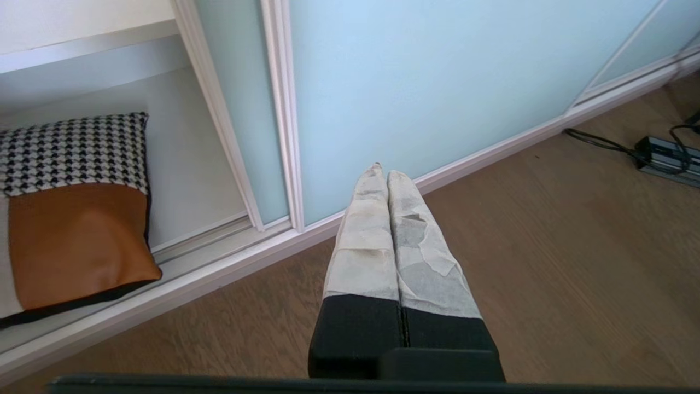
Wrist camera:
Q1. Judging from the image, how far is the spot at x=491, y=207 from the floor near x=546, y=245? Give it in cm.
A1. I get 16.5 centimetres.

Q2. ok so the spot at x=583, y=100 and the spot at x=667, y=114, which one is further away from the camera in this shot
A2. The spot at x=667, y=114, it's more distant.

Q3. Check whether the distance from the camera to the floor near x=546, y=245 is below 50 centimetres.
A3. nope

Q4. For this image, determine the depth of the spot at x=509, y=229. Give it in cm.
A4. 90.9 centimetres, roughly.

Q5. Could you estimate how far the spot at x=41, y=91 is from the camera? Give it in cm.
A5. The camera is 78.1 centimetres from the spot at x=41, y=91.

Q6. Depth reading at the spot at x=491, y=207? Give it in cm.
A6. Around 93.3 centimetres.

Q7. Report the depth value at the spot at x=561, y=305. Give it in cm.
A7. Estimated at 81.9 centimetres.

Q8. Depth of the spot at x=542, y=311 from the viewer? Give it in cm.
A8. Roughly 80.6 centimetres from the viewpoint.

